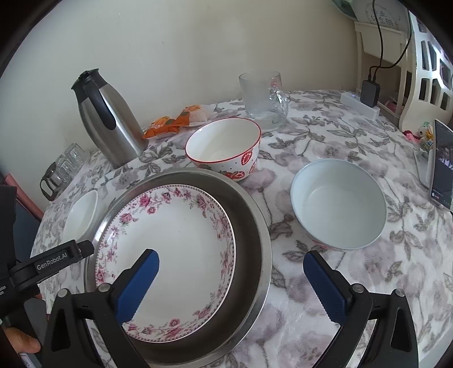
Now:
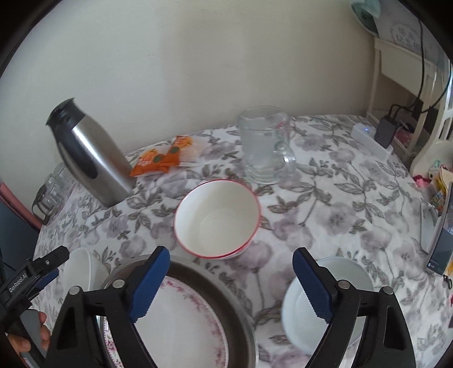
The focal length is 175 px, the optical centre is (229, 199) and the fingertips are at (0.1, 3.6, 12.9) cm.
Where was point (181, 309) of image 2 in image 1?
[188, 219]
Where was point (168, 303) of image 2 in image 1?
[174, 218]
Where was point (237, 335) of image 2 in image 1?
[247, 236]
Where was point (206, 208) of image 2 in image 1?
[215, 146]
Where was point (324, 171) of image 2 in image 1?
[316, 122]
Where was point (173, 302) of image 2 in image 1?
[180, 214]
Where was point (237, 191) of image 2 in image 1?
[242, 125]
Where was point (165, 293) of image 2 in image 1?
[171, 207]
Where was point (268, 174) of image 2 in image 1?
[267, 122]
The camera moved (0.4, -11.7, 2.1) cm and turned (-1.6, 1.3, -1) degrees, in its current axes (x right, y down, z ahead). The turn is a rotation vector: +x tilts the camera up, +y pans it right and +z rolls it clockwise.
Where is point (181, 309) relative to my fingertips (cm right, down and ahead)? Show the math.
Same point in image 1: (188, 219)
Lens distortion: too large to triangulate
Estimated depth ~ 18.2 cm
Right of the camera ~ -6.0 cm
Down from the camera ~ 13.8 cm
From the fingertips = (right, down, depth) - fingertips = (-6.0, 13.8, 18.2) - (0.1, 3.6, 12.9) = (-6.1, 10.2, 5.3) cm
Would the fingertips close on that exact spot? no
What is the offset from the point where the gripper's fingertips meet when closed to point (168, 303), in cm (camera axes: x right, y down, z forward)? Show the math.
Same point in image 1: (174, 218)
Lens distortion: too large to triangulate
Estimated depth ~ 18.8 cm
Right of the camera ~ -8.0 cm
Down from the camera ~ 13.5 cm
From the fingertips = (right, down, depth) - fingertips = (-8.0, 13.5, 18.8) - (0.1, 3.6, 12.9) = (-8.1, 9.9, 5.9) cm
Would the fingertips close on that exact spot? no
